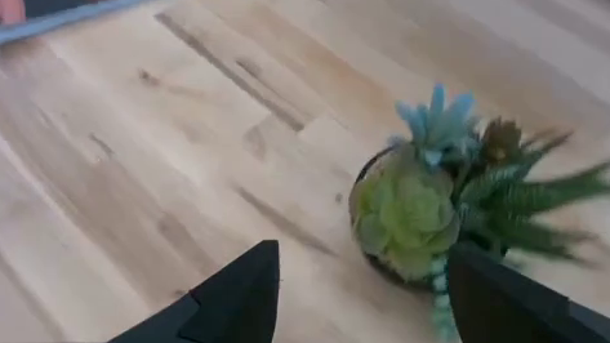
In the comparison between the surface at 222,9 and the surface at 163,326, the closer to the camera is the surface at 163,326.
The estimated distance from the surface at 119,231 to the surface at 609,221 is 15.0 in.
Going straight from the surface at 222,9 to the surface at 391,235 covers 12.0 in.
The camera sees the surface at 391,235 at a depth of 9.2 in.
